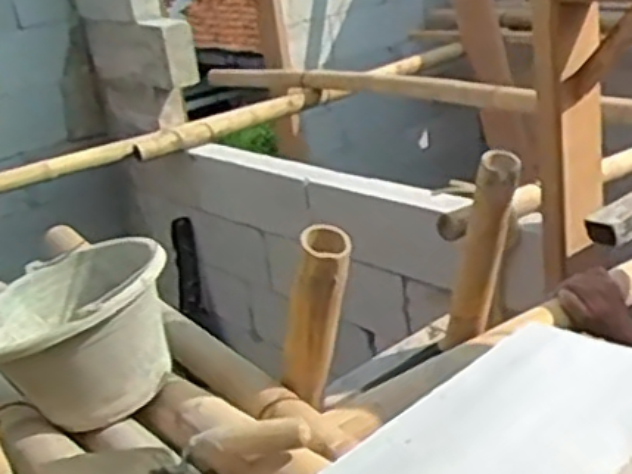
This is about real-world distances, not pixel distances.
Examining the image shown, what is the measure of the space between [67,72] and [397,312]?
4.159 feet

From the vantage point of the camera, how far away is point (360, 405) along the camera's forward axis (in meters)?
1.14

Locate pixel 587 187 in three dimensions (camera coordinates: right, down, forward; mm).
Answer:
(530, -97, 1735)

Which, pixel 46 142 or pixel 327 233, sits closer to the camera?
pixel 327 233

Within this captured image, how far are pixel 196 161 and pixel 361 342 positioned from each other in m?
0.81

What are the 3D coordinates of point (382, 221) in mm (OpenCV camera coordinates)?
(160, -37, 2159)

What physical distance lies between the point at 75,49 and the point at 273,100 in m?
0.61

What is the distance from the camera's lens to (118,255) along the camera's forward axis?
118.4 centimetres

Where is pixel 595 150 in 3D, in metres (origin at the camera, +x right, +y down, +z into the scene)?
(0.547, -0.169, 1.733)

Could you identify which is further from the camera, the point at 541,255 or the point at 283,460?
the point at 541,255

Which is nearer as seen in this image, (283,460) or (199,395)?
(283,460)

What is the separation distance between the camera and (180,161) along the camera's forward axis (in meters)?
2.66

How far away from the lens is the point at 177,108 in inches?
103.36

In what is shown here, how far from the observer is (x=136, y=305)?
1009 millimetres

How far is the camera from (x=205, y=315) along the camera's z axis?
2661mm

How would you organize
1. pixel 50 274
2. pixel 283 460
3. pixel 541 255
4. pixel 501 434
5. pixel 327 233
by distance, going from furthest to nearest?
1. pixel 541 255
2. pixel 50 274
3. pixel 327 233
4. pixel 283 460
5. pixel 501 434

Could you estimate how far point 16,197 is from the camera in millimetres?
2587

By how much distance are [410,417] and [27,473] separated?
45.9 centimetres

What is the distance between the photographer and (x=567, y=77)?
1.57m

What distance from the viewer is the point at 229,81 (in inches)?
110.87

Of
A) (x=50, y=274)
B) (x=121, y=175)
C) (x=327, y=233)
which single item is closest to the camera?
(x=327, y=233)

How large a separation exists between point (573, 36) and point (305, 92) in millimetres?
1362

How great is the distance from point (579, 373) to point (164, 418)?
0.51m
